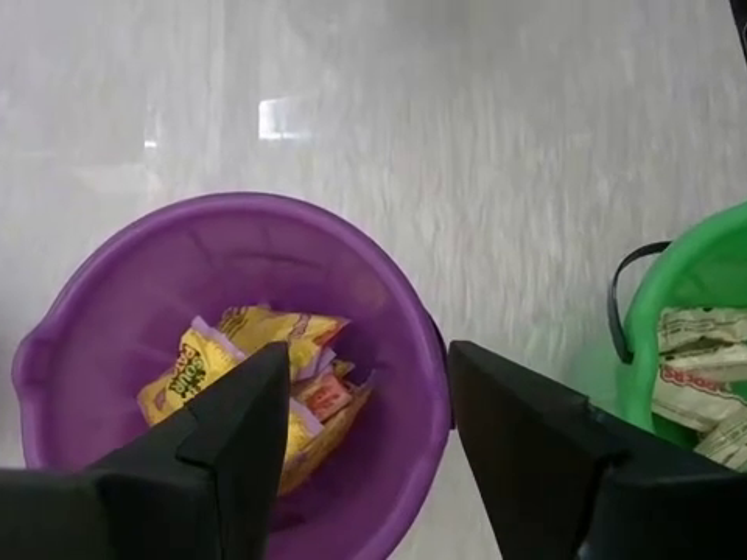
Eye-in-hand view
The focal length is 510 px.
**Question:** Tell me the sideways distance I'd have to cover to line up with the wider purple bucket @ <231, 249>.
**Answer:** left 0.055 m

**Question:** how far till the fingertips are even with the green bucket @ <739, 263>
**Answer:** approx. 0.130 m

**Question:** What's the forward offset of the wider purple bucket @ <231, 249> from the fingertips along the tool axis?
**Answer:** approx. 0.136 m

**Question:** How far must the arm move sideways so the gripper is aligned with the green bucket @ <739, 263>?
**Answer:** right 0.187 m

